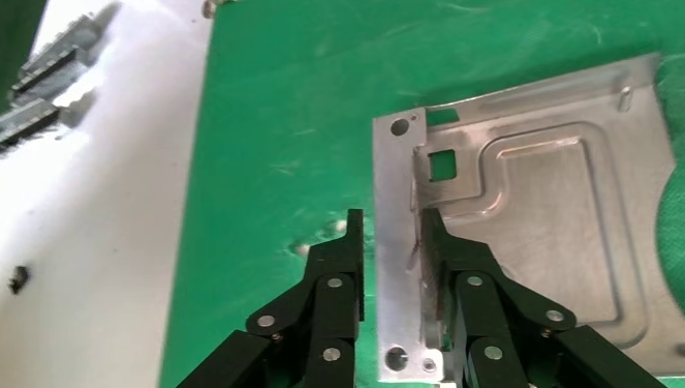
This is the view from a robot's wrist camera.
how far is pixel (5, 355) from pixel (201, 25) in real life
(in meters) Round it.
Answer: They're about 0.41 meters apart.
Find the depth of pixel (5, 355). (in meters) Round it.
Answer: Roughly 0.48 meters.
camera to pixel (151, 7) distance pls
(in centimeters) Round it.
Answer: 56 centimeters.
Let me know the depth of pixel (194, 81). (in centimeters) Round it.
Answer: Roughly 47 centimeters from the viewpoint.
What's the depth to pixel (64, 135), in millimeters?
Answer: Approximately 545 millimeters.
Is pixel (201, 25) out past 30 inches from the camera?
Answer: No.
